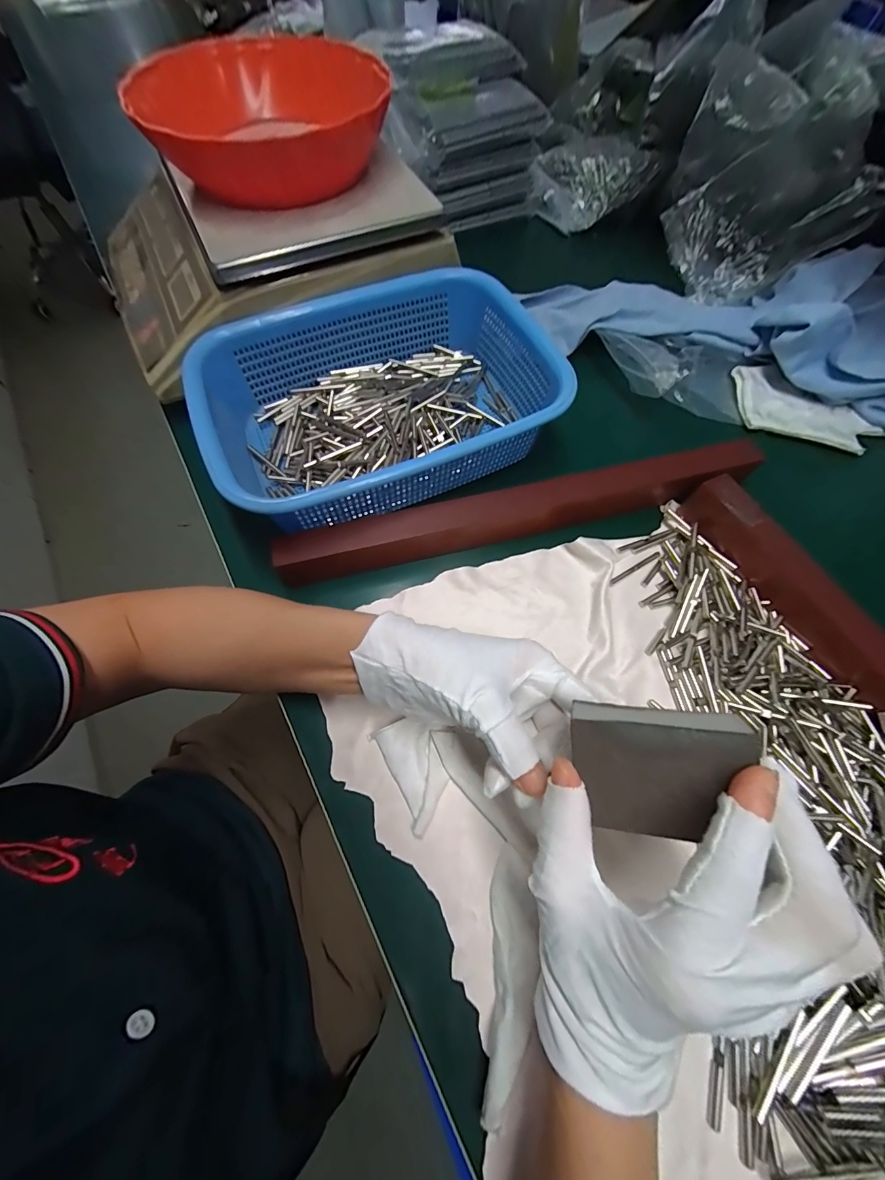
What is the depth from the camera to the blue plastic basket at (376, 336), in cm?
33.2
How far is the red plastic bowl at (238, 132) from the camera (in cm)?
32.7
